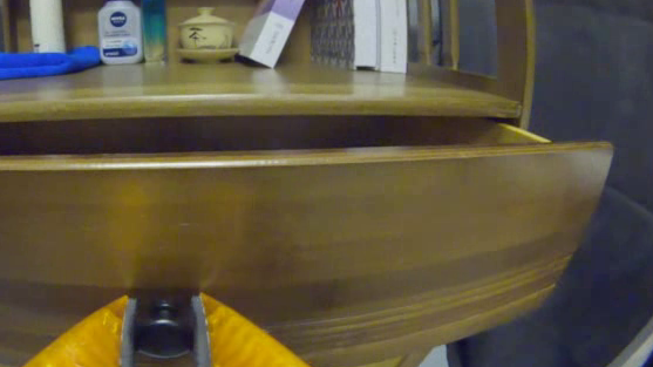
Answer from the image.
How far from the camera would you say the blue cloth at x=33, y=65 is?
about 30.8 centimeters

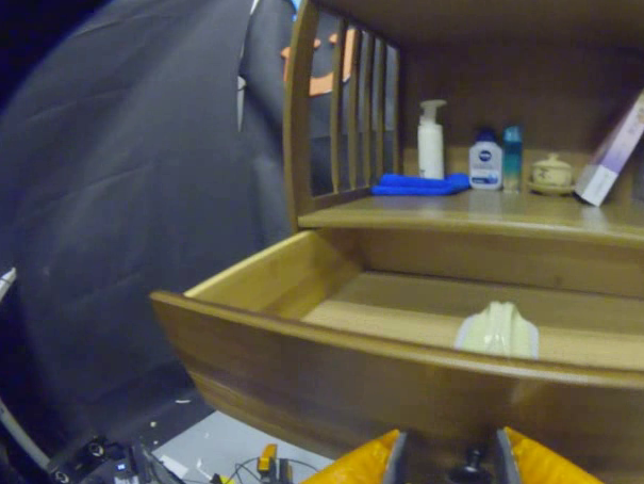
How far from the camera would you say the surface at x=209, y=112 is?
about 108.6 centimeters

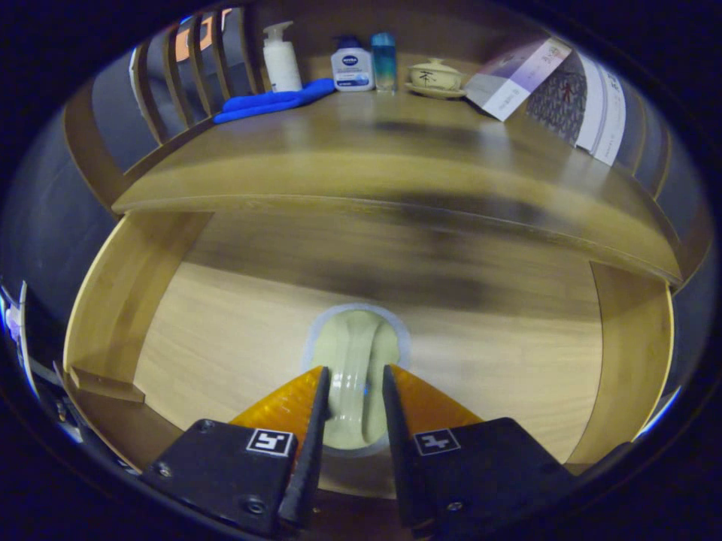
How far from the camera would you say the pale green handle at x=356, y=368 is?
about 13.7 centimeters

